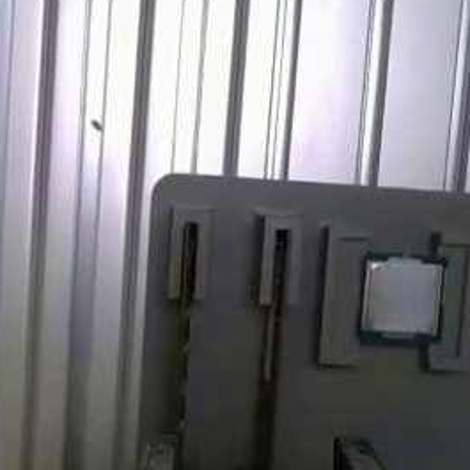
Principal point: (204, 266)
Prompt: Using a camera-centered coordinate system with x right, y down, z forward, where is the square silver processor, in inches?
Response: (3.2, 0.3, 11.4)

